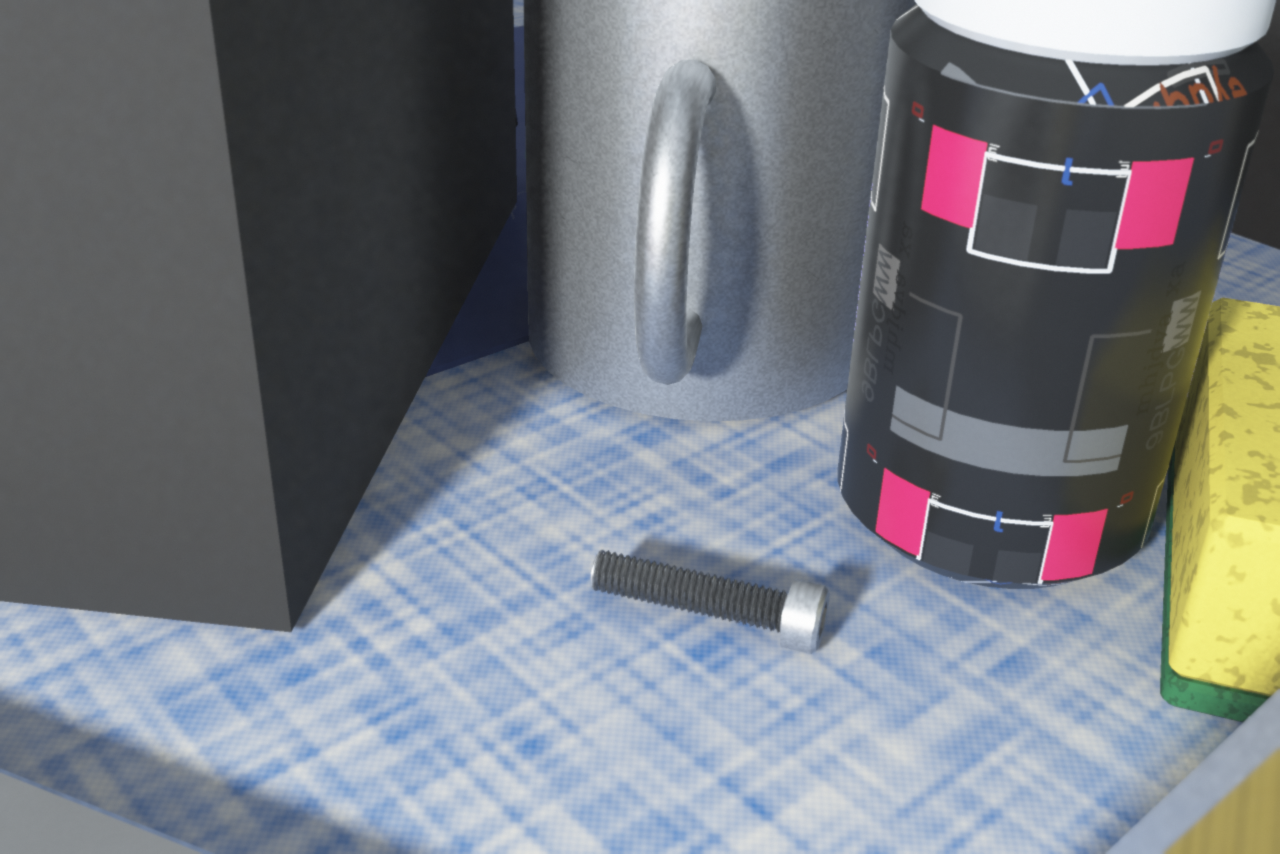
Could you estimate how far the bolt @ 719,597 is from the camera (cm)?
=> 25.3
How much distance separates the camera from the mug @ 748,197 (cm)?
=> 28.9
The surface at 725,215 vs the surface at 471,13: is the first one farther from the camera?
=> No.
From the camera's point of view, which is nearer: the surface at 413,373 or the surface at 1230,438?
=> surface at 1230,438
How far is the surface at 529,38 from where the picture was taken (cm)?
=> 30.1
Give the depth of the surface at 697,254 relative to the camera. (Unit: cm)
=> 29.6
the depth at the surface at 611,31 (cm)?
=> 27.8
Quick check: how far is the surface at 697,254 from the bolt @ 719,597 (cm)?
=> 7.9
